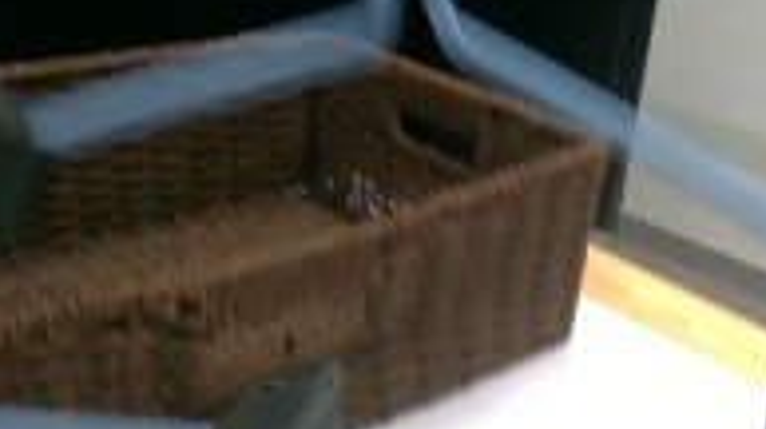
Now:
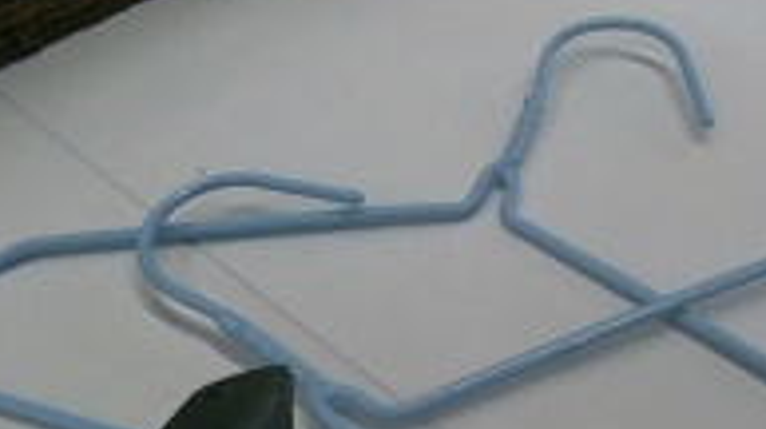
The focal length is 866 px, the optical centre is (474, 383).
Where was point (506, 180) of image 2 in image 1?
out of view
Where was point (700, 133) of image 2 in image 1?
out of view
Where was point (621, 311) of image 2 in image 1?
out of view
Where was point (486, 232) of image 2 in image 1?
out of view
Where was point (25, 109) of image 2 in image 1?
out of view
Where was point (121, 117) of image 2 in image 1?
out of view
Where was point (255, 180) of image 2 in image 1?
out of view
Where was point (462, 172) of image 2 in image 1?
out of view
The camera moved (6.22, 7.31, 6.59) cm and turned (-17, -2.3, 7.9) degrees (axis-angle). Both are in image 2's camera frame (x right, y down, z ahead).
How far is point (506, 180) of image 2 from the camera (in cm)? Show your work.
Same point in image 1: out of view, so can't triangulate
Depth by eye ≈ 25.8 cm
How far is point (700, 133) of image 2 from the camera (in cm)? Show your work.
Same point in image 1: out of view, so can't triangulate
Depth by eye ≈ 27.2 cm
